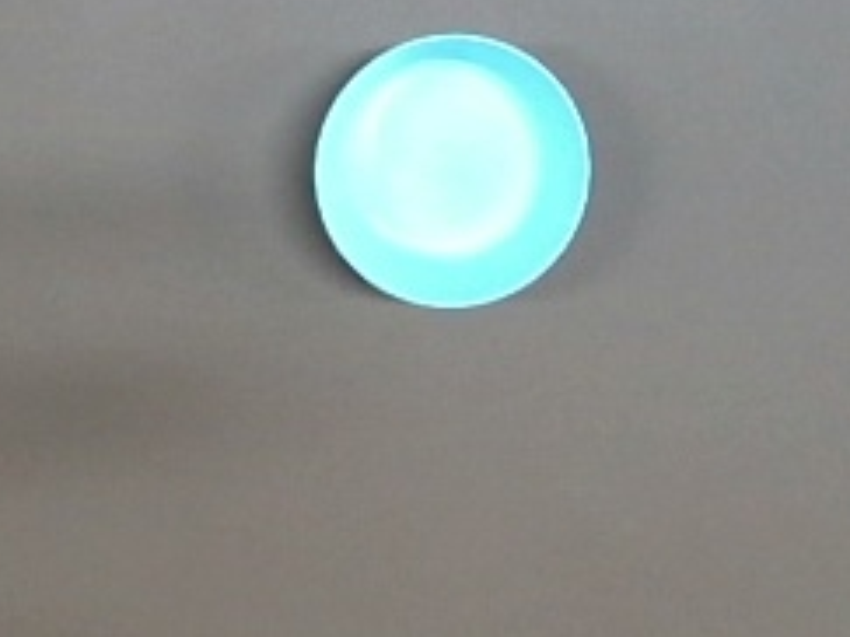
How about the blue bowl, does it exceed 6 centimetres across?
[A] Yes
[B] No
A
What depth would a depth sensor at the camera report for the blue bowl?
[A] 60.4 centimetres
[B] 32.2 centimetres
A
